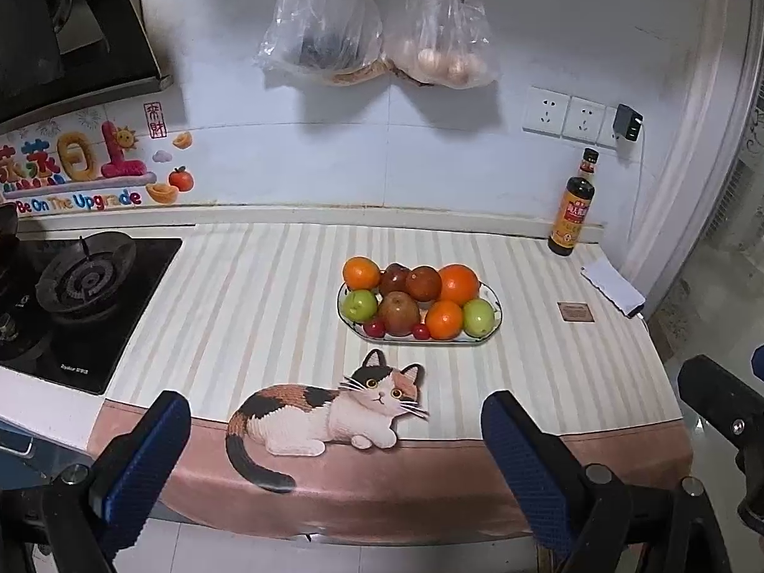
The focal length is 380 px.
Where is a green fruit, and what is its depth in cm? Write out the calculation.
Position in the image: (478, 313)
Opposite edges: (478, 298), (480, 338)
Size in the image = √((480 − 478)² + (338 − 298)²) = 40 px
True size ≈ 6.1 cm
Depth = focal length × true size / size in the image = 380 × 6.1 / 40 = 58.0 cm
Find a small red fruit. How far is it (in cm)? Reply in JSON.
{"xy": [374, 327], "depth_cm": 57.5}
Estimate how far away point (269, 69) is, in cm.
59.8
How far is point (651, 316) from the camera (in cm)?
70.2
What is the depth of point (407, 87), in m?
0.613
